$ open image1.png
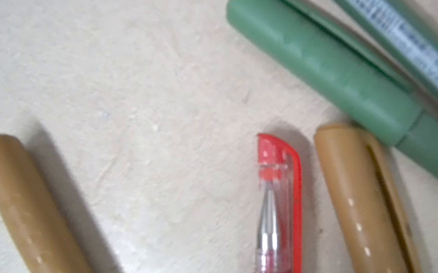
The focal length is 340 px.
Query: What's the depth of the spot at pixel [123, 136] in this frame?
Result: The camera is 4.5 inches from the spot at pixel [123, 136].
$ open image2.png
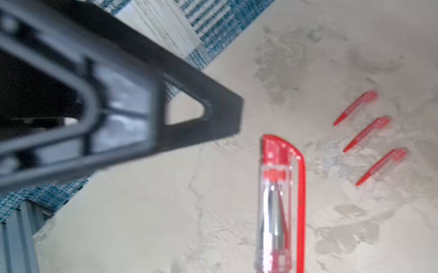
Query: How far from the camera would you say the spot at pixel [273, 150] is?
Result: Close to 3.7 inches.
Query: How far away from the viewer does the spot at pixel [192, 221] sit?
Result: The spot at pixel [192, 221] sits about 15.0 inches away.
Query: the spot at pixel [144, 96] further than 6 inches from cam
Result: no
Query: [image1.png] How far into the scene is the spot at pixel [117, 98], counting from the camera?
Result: It's roughly 4.6 inches from the lens.
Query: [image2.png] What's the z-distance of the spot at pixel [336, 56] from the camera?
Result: Roughly 15.7 inches.
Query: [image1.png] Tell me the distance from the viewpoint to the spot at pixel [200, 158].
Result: The depth is 4.2 inches.
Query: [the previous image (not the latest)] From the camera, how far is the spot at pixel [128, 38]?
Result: Around 4.7 inches.
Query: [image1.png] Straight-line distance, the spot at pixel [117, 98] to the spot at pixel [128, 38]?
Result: About 0.7 inches, straight-line.
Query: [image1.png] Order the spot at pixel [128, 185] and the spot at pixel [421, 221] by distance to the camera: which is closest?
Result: The spot at pixel [421, 221] is closer.
